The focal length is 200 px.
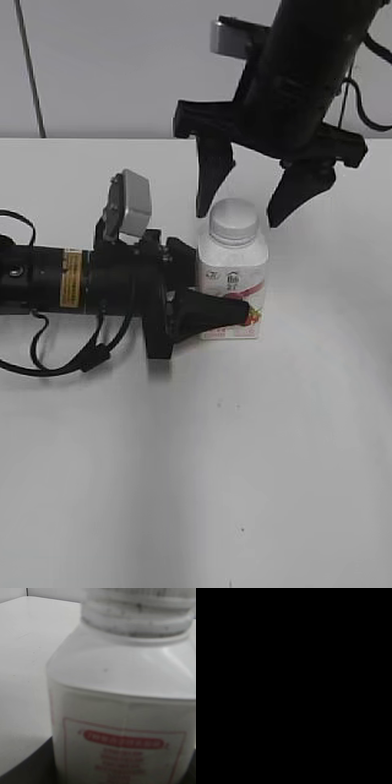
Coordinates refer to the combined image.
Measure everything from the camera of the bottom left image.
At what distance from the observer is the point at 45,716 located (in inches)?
7.18

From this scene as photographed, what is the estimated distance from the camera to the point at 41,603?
53.5cm

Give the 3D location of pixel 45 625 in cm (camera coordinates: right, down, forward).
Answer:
(-10.1, -11.7, 39.4)

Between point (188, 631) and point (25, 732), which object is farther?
point (188, 631)

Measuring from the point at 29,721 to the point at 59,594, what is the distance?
0.527 meters

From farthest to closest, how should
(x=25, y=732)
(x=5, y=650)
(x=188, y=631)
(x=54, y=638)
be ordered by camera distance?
(x=188, y=631), (x=54, y=638), (x=5, y=650), (x=25, y=732)

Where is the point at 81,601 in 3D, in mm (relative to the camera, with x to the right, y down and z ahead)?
(-48, -249, 588)

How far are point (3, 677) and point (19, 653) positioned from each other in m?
0.062

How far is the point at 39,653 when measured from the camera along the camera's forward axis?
29.0 cm

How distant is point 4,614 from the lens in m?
0.426

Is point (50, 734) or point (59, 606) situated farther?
point (59, 606)

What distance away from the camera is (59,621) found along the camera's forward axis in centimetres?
42.4

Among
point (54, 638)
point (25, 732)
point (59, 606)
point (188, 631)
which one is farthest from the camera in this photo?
point (59, 606)

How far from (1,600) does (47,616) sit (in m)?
0.171

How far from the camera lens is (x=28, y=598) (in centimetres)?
56.5

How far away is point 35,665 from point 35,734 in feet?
0.394

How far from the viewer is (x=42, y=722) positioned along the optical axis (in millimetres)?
176

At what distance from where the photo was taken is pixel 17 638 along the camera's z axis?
1.069ft

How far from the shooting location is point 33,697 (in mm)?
204

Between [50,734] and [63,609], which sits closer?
[50,734]

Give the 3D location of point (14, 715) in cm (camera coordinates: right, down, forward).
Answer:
(-7.2, 2.5, 18.1)

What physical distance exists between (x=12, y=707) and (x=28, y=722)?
0.027 metres

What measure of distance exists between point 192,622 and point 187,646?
0.202 m
